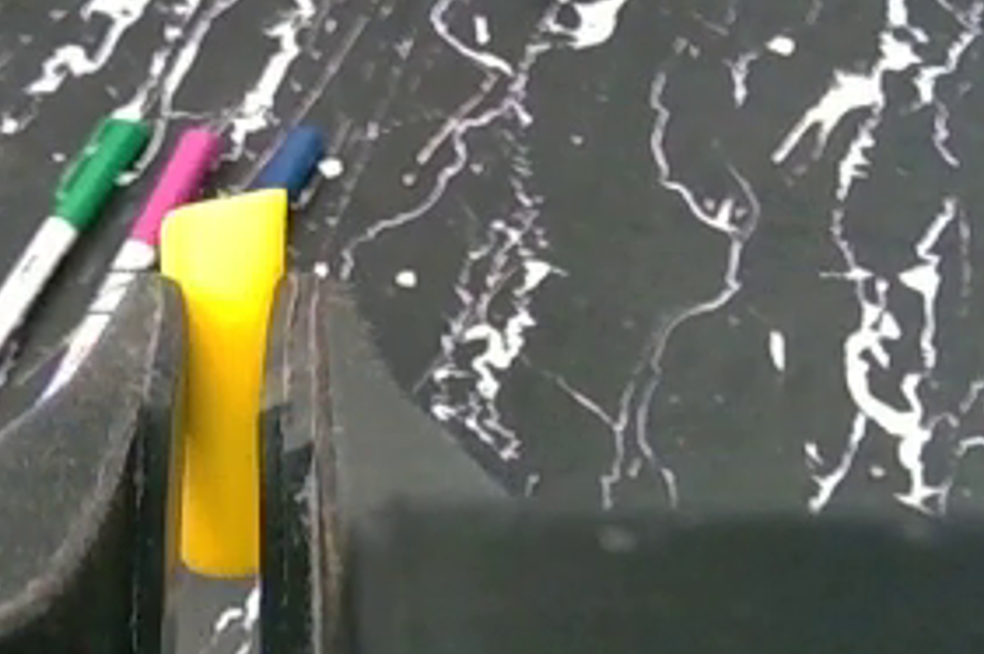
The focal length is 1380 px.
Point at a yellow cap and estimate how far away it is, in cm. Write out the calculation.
Position in the image: (222, 292)
Opposite edges: (222, 197), (222, 575)
Apparent span = 575 - 197 = 378 px
Physical span ≈ 3.9 cm
Depth = focal length · physical span / apparent span = 1380 · 3.9 / 378 = 14.2 cm
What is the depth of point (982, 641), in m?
0.033
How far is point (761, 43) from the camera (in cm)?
39.4
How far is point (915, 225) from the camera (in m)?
0.348
